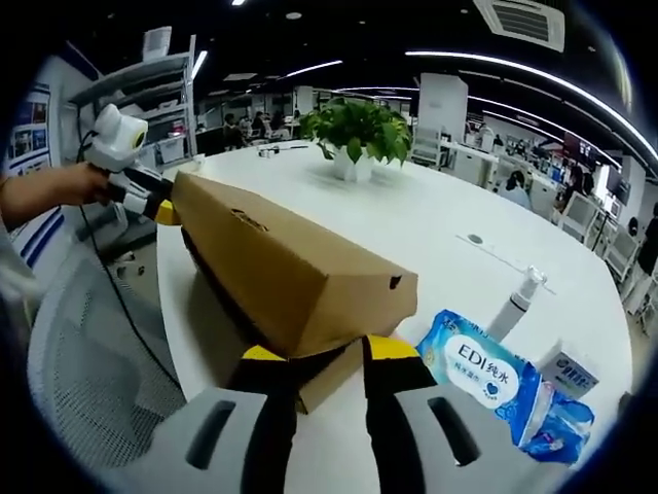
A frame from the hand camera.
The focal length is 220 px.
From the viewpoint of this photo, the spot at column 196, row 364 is 18.9 centimetres away.
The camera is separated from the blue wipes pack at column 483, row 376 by 14.5 centimetres.
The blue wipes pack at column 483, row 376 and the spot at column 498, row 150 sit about 553.7 centimetres from each other.
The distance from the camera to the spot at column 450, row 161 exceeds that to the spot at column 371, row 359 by 281.5 centimetres.
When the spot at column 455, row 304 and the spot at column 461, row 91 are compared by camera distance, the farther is the spot at column 461, row 91.
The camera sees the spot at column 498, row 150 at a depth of 355.0 centimetres.
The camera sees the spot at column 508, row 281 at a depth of 30.9 centimetres.
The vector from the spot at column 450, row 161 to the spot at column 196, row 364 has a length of 371.5 centimetres.
